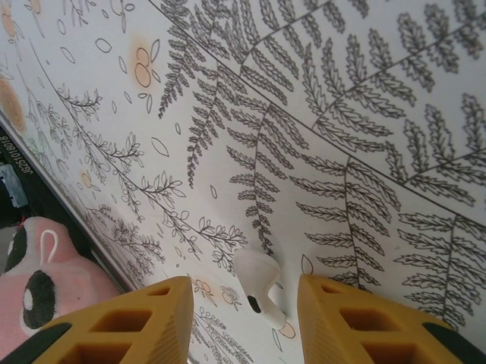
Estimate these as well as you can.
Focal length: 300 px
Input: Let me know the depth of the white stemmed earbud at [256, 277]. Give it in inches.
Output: 3.7 in
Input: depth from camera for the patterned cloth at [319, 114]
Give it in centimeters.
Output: 7.2 cm
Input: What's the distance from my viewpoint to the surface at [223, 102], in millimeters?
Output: 89 mm
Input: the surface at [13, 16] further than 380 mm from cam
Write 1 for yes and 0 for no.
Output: 0
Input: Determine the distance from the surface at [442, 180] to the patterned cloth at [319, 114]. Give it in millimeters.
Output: 30 mm
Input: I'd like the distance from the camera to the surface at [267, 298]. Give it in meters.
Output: 0.095 m
